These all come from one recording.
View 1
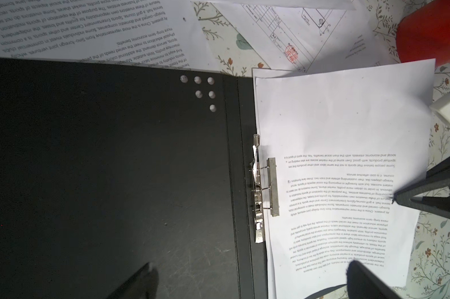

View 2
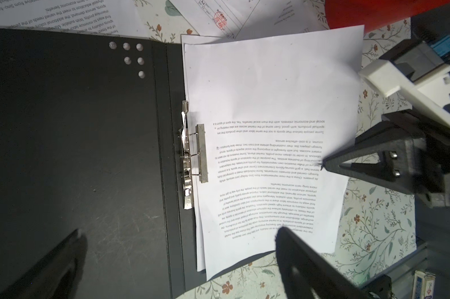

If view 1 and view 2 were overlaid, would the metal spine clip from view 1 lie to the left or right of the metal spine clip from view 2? right
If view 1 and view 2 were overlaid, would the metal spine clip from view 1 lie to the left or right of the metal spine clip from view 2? right
